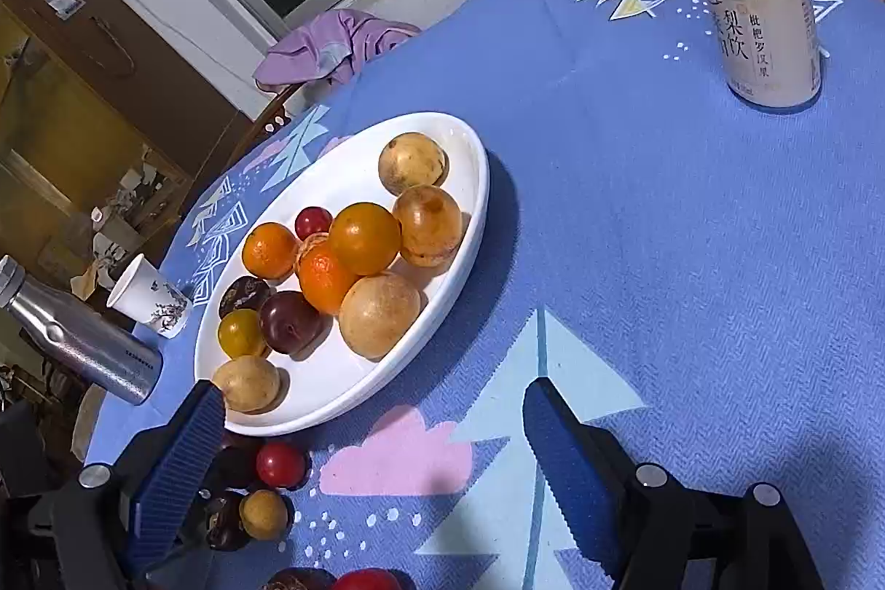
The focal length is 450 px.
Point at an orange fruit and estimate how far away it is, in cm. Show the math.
Position in the image: (269, 247)
Endpoints: (262, 277), (276, 223)
Apparent span = sqrt((276 - 262)^2 + (277 - 223)^2) = 56 px
Actual span ≈ 4.4 cm
Depth = focal length * actual span / apparent span = 450 * 4.4 / 56 = 35.4 cm
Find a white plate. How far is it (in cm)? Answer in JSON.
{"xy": [334, 379], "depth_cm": 25.2}
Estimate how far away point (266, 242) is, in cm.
34.4
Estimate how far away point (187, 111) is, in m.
1.27
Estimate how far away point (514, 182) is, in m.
0.26
